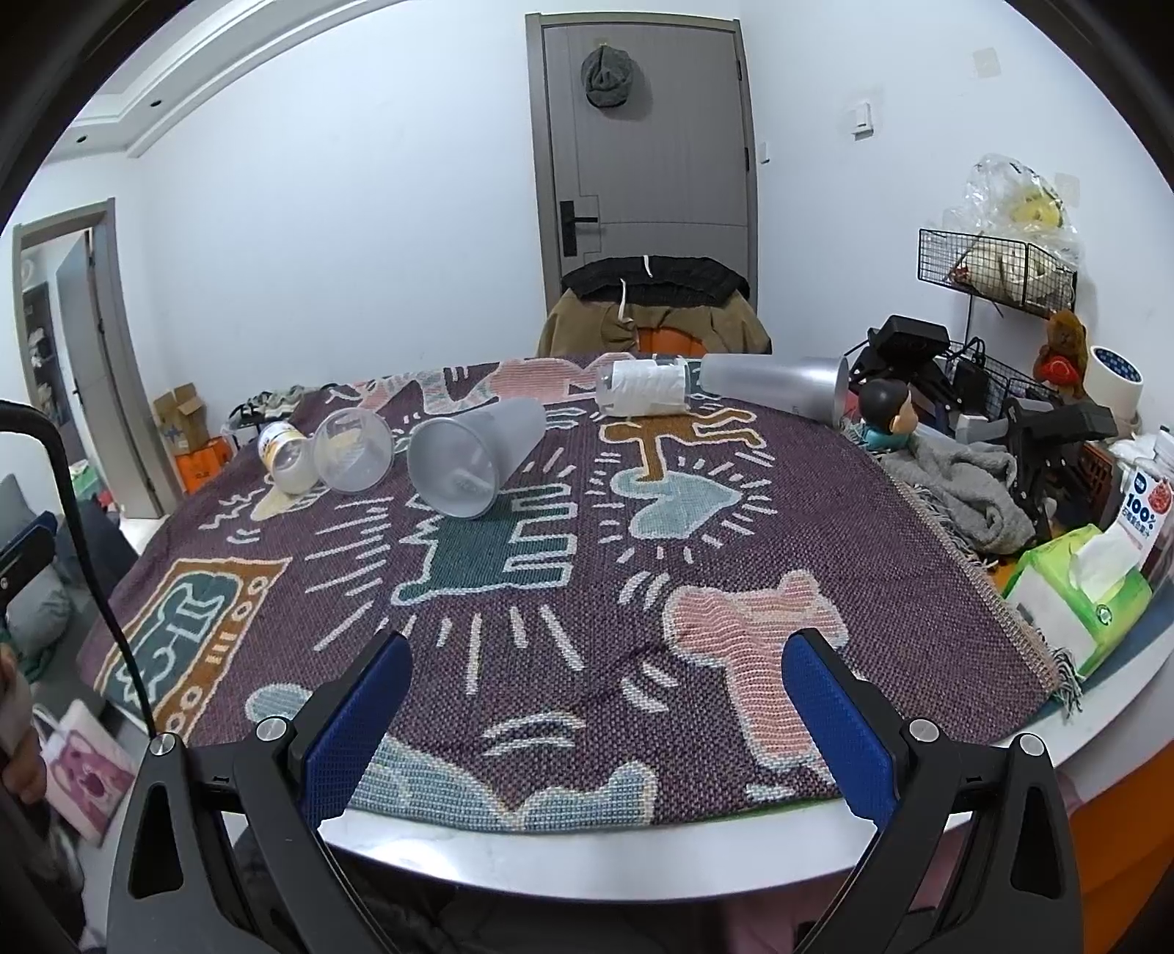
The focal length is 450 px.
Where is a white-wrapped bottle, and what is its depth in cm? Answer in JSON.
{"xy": [646, 386], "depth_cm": 48.4}
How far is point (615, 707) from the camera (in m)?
0.21
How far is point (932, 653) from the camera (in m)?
0.20
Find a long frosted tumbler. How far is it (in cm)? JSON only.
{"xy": [771, 382], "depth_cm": 49.8}
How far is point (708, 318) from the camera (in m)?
1.04
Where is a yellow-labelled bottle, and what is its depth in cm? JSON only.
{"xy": [283, 456], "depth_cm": 39.8}
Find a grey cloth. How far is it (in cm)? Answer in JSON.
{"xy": [969, 489], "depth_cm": 29.0}
